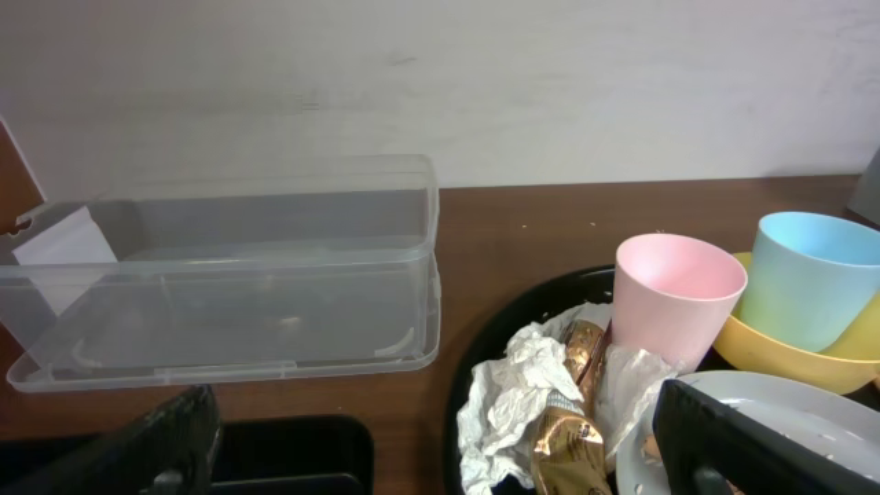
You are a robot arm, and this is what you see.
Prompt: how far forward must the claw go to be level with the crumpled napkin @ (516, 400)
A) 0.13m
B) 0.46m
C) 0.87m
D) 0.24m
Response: A

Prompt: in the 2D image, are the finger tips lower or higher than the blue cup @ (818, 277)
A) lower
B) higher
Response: A

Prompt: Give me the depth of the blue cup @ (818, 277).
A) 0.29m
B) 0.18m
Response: A

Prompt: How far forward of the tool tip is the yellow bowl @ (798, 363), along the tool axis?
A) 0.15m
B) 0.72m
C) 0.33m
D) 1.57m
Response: A

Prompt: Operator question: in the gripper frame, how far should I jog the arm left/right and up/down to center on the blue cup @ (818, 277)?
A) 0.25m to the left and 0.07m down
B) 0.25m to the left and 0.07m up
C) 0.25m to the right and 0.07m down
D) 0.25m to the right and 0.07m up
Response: C

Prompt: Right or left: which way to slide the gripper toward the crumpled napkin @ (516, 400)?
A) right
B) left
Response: A

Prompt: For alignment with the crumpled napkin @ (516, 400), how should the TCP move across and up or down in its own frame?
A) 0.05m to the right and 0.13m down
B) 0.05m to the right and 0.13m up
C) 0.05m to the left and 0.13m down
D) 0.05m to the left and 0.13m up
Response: A

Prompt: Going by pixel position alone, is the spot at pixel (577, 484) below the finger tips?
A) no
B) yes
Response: B

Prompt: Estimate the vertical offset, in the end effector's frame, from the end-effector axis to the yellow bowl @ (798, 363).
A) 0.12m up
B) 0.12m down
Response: B

